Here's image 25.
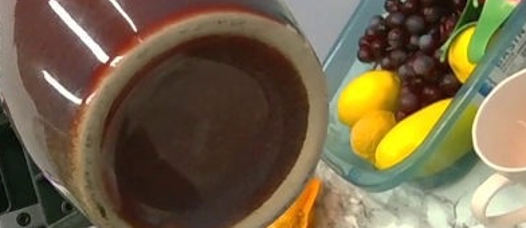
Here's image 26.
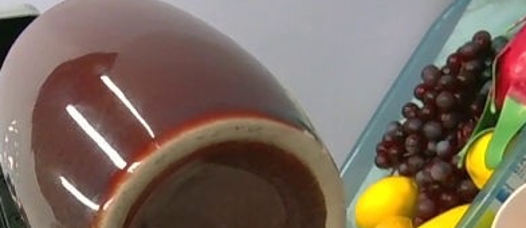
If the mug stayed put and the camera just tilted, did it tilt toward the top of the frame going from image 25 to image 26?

yes

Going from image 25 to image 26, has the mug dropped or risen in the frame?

dropped

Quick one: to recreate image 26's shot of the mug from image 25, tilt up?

yes

